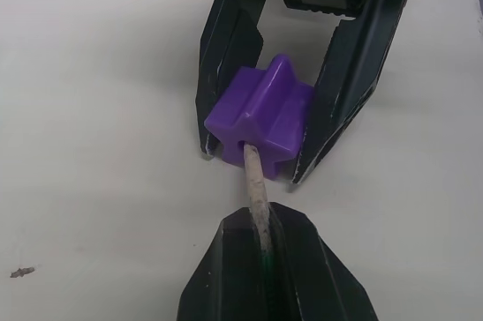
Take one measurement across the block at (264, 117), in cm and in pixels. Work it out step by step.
Physical span ≈ 3.8 cm
Edges: (233, 164), (294, 73)
Span in the image = √((294 − 233)² + (164 − 73)²) = 110 px
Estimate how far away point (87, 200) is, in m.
0.123
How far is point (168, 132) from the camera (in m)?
0.137
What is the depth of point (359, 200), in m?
0.120
